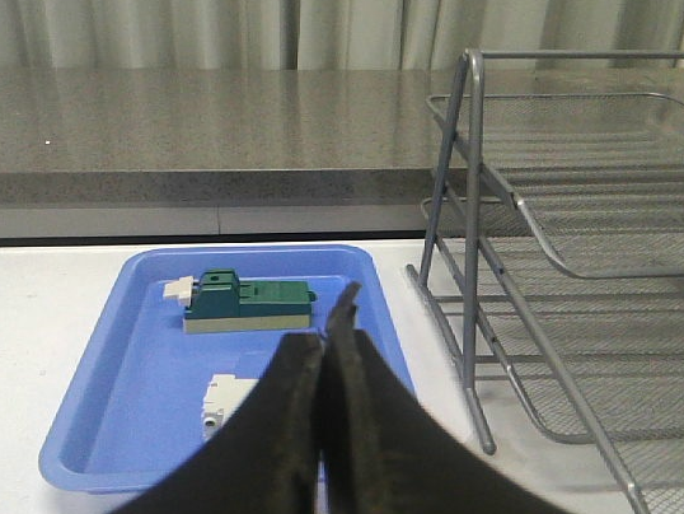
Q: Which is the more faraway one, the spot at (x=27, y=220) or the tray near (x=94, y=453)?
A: The spot at (x=27, y=220) is the farther one.
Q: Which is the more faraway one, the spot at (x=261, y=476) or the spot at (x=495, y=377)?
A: The spot at (x=495, y=377) is the farther one.
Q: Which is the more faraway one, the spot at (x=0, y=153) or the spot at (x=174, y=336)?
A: The spot at (x=0, y=153) is the farther one.
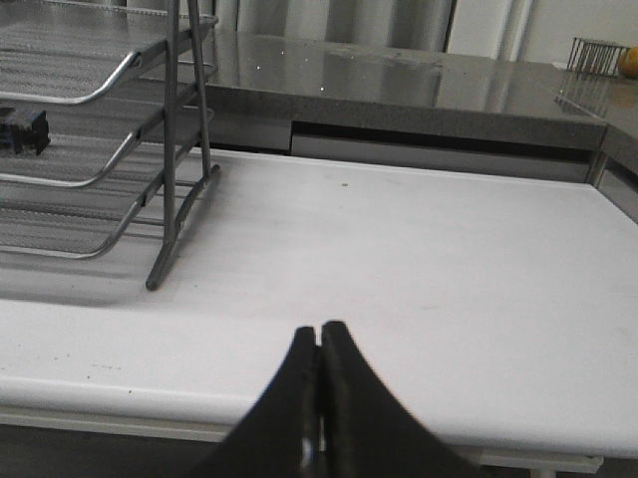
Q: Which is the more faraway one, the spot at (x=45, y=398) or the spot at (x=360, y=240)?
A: The spot at (x=360, y=240) is the farther one.
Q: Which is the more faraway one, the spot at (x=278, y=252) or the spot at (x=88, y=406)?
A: The spot at (x=278, y=252) is the farther one.
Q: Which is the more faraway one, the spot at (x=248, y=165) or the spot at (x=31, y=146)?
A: The spot at (x=248, y=165) is the farther one.
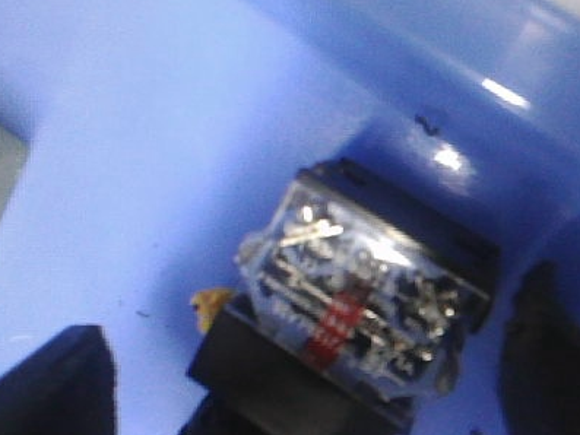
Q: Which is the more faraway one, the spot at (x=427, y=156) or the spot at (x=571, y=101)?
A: The spot at (x=427, y=156) is the farther one.
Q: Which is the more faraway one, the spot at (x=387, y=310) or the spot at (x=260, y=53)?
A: The spot at (x=260, y=53) is the farther one.
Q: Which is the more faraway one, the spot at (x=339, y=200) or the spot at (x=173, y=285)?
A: The spot at (x=173, y=285) is the farther one.
